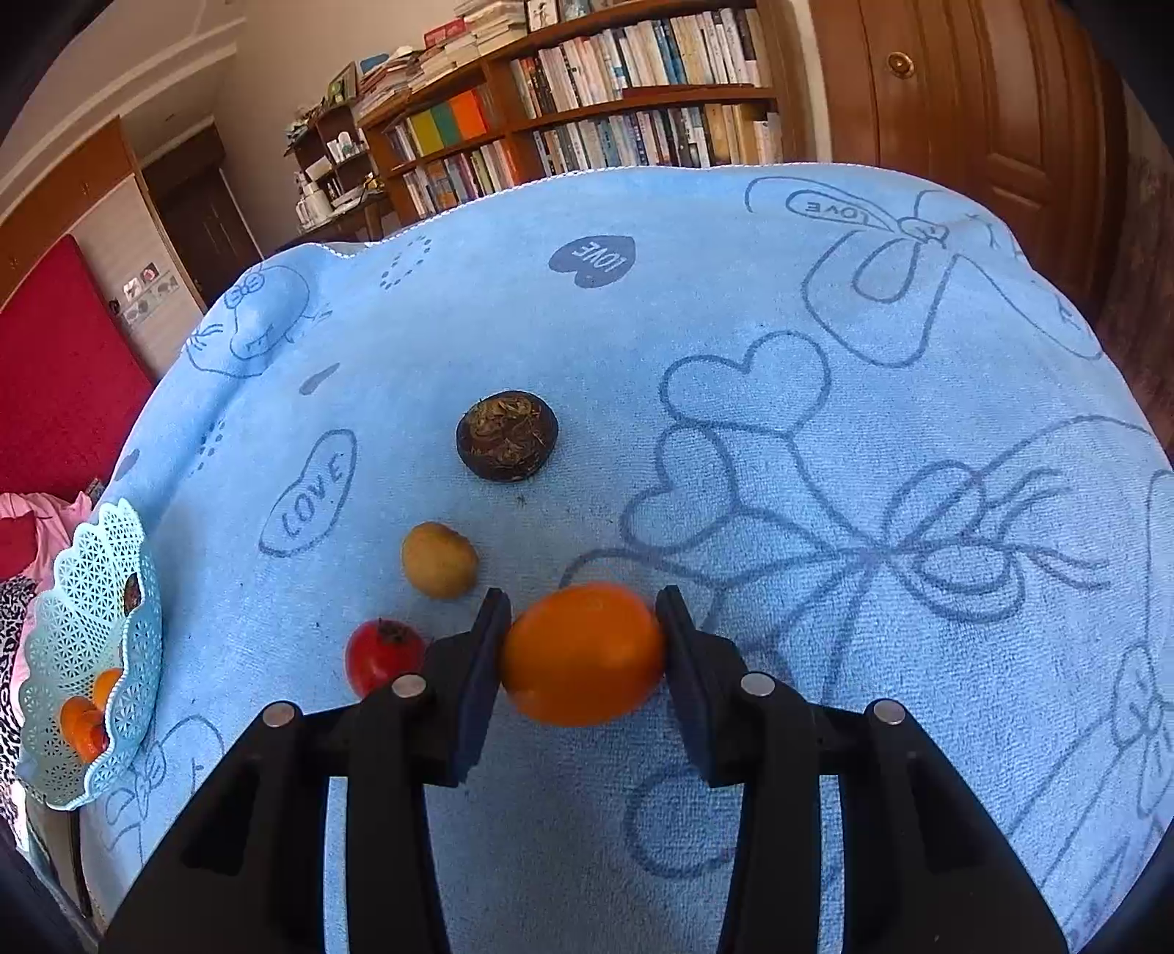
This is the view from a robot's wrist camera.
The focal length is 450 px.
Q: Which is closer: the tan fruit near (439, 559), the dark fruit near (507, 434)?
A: Going with the tan fruit.
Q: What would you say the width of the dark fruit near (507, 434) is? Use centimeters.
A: Roughly 4.0 centimeters.
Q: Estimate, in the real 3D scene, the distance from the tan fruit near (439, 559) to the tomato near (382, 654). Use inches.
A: Roughly 1.5 inches.
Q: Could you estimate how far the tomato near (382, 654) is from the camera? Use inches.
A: The tomato near (382, 654) sits about 4.7 inches away.
